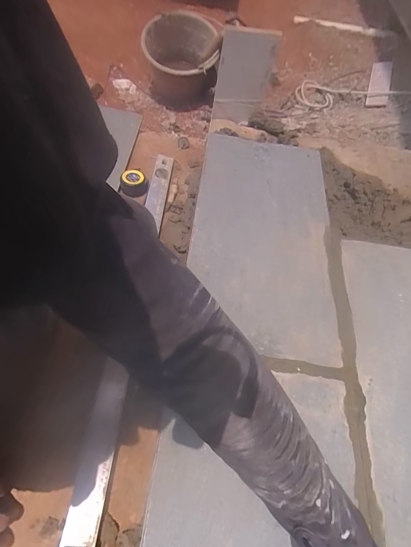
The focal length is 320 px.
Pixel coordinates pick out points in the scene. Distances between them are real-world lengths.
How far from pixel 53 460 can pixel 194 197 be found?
645 mm

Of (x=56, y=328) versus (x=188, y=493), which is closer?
(x=188, y=493)

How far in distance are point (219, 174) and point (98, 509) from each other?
69.8 centimetres

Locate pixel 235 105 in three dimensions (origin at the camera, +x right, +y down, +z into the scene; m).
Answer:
(0.088, -0.488, 0.935)

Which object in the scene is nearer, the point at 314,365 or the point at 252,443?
the point at 252,443

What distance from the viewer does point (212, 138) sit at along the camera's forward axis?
0.844 meters

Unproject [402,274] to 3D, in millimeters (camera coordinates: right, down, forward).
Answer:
(401, 1, 655)

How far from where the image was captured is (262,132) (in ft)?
3.109

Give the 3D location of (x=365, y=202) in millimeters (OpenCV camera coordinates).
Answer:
(410, -184, 826)

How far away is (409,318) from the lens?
1.995 feet

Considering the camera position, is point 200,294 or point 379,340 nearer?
point 200,294

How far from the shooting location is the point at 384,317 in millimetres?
599

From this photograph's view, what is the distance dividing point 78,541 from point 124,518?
0.247 feet

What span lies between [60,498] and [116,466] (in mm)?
93

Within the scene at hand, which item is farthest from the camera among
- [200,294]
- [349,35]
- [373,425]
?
[349,35]

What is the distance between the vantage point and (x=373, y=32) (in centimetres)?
131.4

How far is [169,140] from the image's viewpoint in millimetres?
1026

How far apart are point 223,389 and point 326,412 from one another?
14.35 inches

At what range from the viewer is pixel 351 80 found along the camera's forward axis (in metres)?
1.299

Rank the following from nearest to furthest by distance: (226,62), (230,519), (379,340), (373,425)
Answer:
(230,519) → (373,425) → (379,340) → (226,62)

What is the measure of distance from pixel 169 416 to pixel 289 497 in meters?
0.254

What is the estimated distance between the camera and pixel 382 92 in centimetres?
117.8

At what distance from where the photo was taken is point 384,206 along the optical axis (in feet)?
2.656
